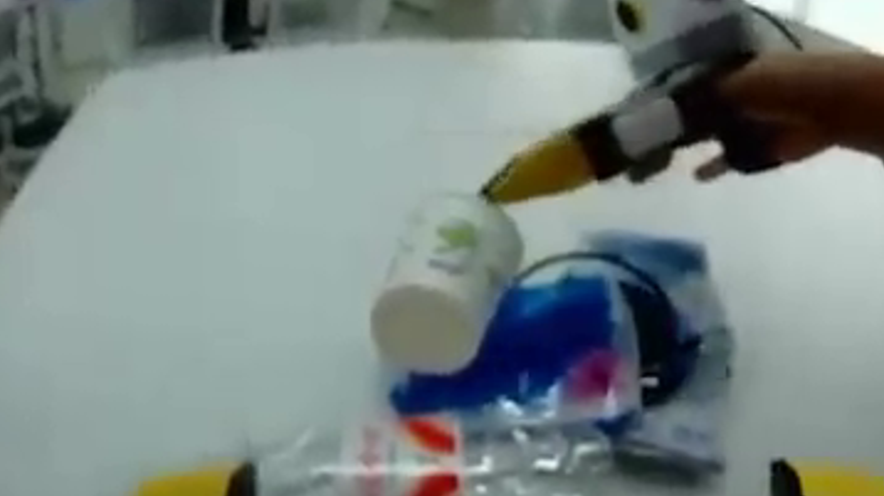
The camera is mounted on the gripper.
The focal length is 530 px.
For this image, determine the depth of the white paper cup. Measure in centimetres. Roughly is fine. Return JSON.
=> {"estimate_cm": 24}
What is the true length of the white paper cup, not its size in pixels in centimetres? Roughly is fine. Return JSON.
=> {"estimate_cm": 10}
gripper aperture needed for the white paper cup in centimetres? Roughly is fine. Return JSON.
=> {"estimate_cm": 5}
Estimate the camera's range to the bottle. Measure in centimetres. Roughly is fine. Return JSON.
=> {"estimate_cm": 18}
